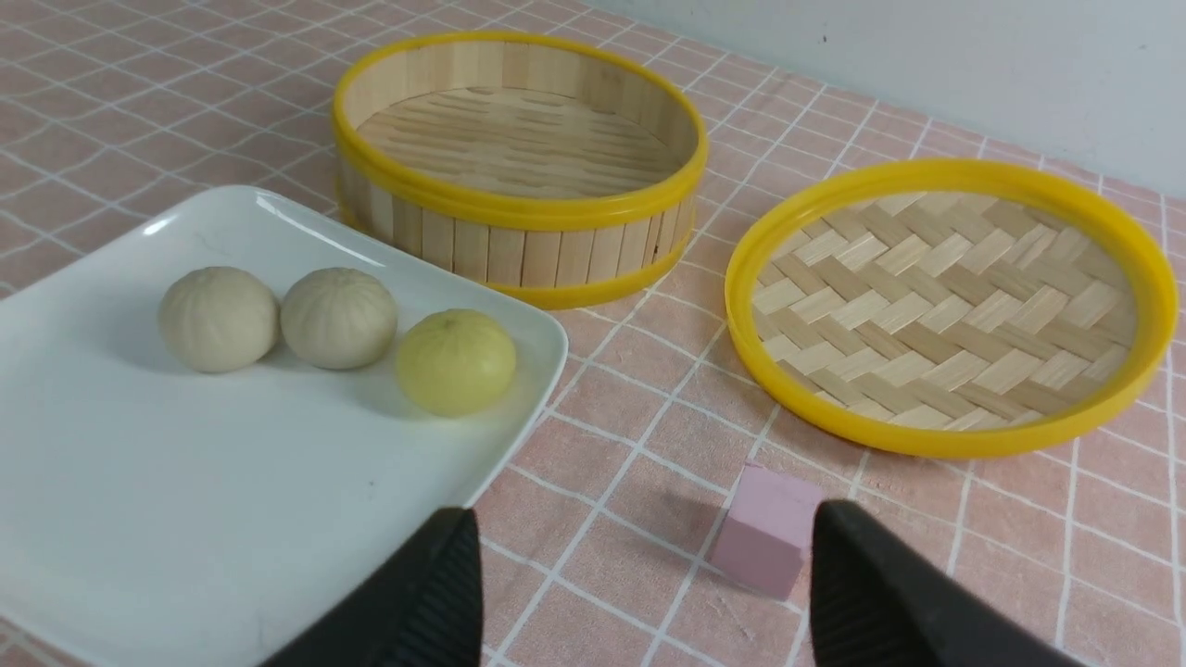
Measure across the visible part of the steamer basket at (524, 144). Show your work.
True span ≈ 22.5 cm
Edge pixels: (338, 87), (693, 226)
Apparent span = √((693 − 338)² + (226 − 87)²) = 381 px
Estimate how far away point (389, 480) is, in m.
0.36
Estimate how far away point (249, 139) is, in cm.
56.3
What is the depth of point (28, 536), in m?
0.32
